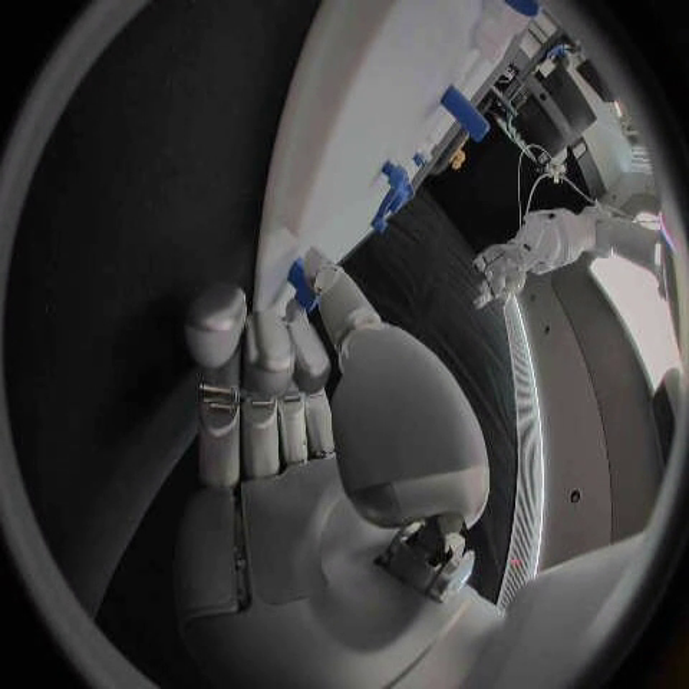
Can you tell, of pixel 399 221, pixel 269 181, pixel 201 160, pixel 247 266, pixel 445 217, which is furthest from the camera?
pixel 445 217

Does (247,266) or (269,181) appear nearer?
(269,181)

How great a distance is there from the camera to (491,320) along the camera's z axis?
1.676 metres

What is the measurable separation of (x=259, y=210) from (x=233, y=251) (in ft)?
0.058

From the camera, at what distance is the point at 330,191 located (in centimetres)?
7.0

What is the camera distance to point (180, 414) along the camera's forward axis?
106 mm

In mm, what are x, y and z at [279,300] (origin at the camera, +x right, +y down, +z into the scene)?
(-47, -27, 146)

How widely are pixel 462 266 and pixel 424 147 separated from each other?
207.8 cm

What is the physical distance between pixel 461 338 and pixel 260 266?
1437mm

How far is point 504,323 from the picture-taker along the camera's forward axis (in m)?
1.946

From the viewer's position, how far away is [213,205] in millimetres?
47

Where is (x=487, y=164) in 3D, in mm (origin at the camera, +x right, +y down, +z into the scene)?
(2085, -2024, 1779)

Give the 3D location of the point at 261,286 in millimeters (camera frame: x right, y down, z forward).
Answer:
(-44, -26, 103)

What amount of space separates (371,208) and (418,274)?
46.10 inches

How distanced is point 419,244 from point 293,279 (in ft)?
5.258

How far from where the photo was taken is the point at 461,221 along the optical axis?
2.385 meters

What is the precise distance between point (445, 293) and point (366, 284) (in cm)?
77.5

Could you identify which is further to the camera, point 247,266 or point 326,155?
point 247,266

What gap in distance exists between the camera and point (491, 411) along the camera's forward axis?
3.628ft

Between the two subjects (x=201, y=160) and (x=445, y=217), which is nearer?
(x=201, y=160)

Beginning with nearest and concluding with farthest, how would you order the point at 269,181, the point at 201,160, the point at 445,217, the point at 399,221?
the point at 201,160 < the point at 269,181 < the point at 399,221 < the point at 445,217

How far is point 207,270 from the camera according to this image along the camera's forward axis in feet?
0.208

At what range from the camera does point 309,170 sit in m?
0.053
